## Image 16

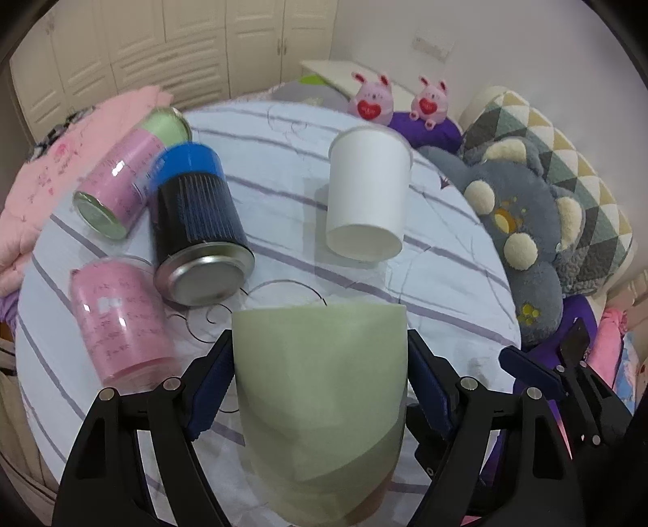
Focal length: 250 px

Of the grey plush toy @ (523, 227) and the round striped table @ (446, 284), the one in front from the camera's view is the round striped table.
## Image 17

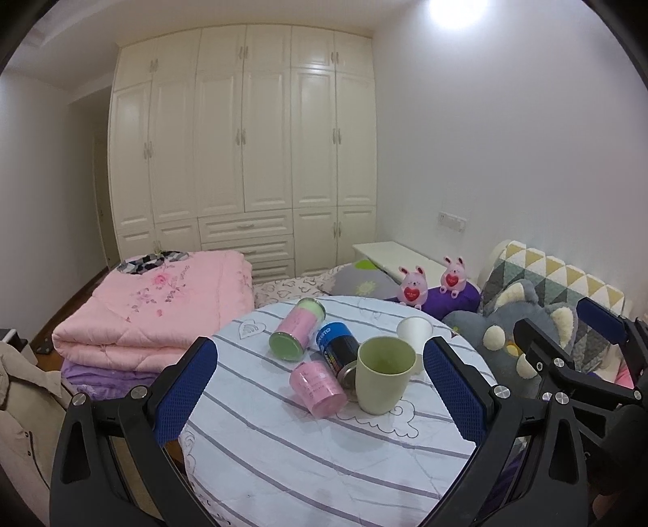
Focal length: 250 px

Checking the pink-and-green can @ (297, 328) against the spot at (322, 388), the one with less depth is the spot at (322, 388).
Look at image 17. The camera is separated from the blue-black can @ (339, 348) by 38.1 centimetres.
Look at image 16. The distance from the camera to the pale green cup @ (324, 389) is 7.8 centimetres.
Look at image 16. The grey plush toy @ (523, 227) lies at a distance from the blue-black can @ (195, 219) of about 67.0 centimetres.
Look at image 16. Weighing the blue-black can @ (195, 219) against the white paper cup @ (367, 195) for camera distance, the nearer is the blue-black can.
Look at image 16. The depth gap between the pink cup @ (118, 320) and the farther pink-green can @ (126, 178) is 5.4 centimetres.
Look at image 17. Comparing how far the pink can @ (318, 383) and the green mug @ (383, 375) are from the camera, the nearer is the green mug.
